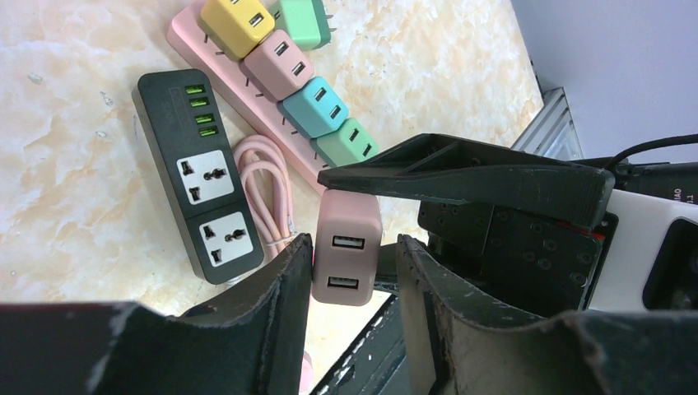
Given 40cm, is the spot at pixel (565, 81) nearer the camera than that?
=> Nope.
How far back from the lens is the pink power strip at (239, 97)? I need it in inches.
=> Looks like 11in.
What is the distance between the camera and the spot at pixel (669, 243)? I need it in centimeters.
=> Roughly 14cm from the viewpoint.
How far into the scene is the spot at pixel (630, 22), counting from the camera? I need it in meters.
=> Maybe 0.57m.
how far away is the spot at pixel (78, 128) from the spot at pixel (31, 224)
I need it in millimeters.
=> It comes to 68mm.
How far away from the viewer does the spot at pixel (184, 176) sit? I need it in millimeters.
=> Maybe 253mm.
